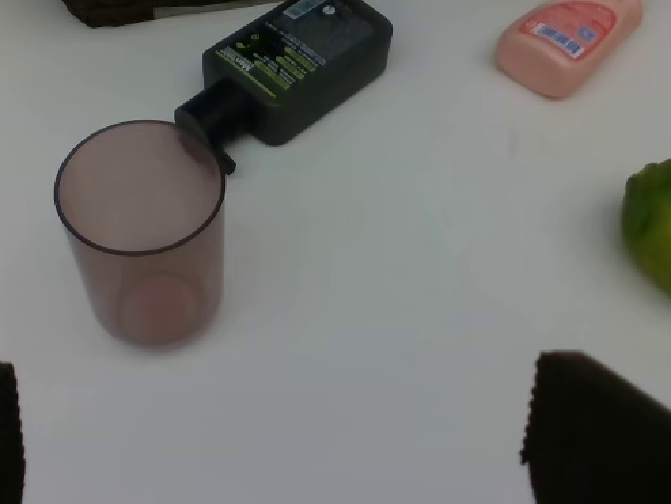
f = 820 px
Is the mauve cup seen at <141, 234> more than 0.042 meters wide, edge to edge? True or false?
true
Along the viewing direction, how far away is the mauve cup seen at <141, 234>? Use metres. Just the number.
0.392
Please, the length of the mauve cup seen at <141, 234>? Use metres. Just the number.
0.105
